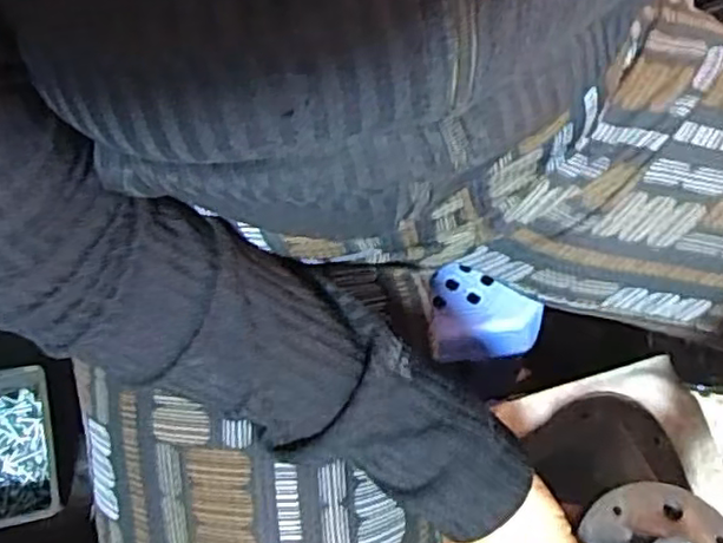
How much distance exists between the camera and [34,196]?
0.864 ft

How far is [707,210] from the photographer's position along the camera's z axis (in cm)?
46.8

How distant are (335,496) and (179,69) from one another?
24.8cm

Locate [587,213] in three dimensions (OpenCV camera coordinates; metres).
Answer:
(0.138, -0.036, 0.477)

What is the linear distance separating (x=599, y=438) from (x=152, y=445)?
0.986ft

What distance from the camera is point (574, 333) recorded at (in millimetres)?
802

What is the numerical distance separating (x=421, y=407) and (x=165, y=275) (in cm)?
13.4

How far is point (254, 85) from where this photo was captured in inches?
8.21

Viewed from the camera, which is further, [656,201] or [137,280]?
[656,201]

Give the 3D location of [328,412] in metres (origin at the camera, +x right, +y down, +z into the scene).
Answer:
(-0.016, 0.065, 0.341)

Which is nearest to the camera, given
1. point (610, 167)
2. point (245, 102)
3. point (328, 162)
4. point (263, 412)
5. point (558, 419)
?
point (245, 102)

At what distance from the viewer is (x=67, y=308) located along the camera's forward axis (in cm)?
30.0

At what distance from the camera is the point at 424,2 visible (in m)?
0.189

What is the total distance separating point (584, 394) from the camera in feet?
1.728

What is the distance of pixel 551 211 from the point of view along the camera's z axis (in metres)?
0.478

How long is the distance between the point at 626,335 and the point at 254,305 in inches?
22.20

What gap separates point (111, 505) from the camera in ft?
1.275

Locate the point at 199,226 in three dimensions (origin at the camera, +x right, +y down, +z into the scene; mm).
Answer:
(-78, -22, 346)

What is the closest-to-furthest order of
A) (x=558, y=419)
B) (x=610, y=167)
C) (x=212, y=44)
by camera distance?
1. (x=212, y=44)
2. (x=610, y=167)
3. (x=558, y=419)

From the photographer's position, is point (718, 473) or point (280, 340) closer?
point (280, 340)

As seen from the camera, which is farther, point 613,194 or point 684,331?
point 684,331

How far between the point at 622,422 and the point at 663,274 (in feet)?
0.343

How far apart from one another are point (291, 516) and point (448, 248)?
0.176 meters
